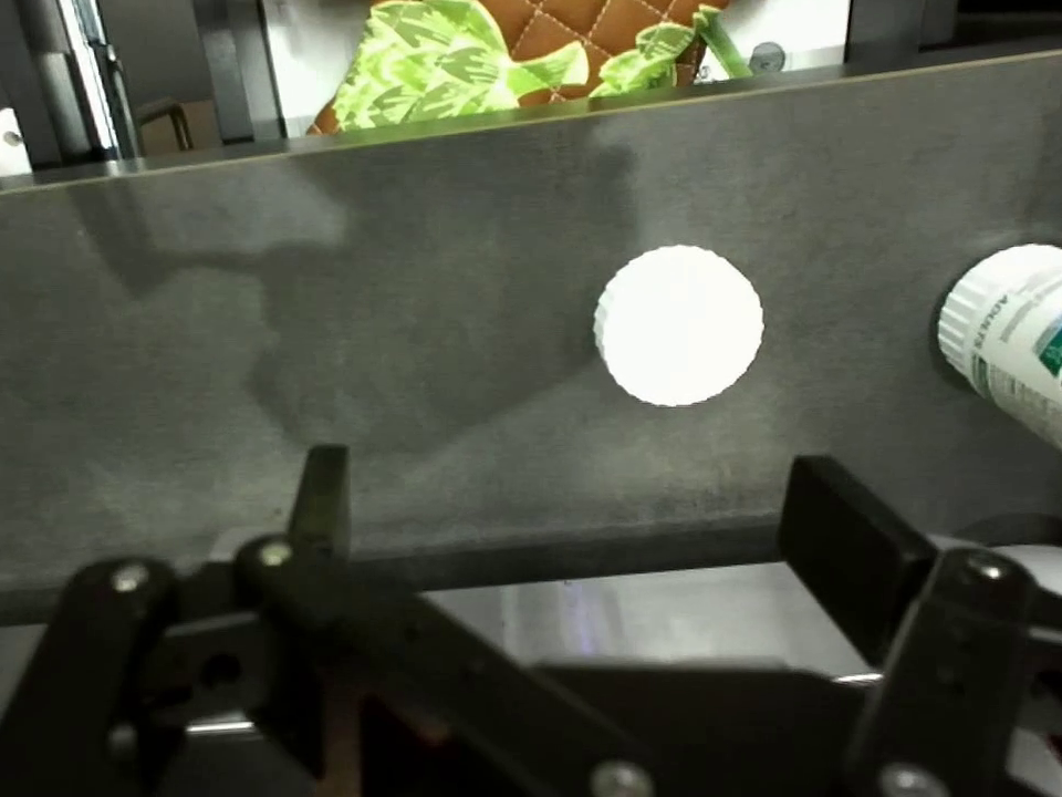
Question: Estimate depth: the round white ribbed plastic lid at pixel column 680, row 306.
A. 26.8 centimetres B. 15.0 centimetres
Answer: A

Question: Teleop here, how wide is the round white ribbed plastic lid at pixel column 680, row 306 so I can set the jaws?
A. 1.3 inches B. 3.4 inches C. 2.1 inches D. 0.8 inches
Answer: C

